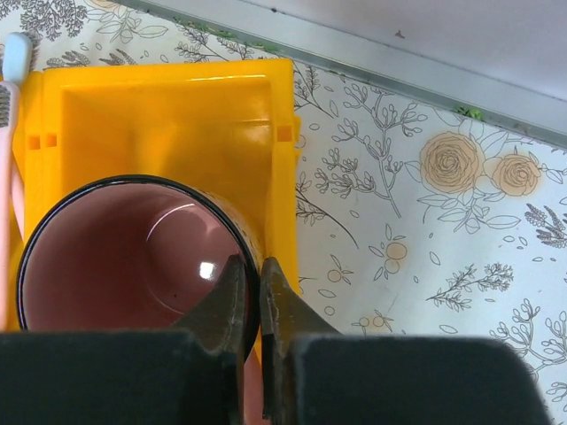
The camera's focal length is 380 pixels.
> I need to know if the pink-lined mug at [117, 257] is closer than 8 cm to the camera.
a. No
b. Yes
a. No
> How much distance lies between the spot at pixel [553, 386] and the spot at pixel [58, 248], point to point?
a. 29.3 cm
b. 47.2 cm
a. 29.3 cm
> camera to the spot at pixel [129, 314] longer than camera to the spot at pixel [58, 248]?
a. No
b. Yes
b. Yes
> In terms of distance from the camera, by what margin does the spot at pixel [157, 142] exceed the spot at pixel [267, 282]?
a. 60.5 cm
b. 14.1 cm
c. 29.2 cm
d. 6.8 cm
b. 14.1 cm
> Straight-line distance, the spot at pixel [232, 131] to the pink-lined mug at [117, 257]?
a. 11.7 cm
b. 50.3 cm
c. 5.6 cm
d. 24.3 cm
a. 11.7 cm
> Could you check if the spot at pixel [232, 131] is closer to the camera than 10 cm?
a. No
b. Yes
a. No
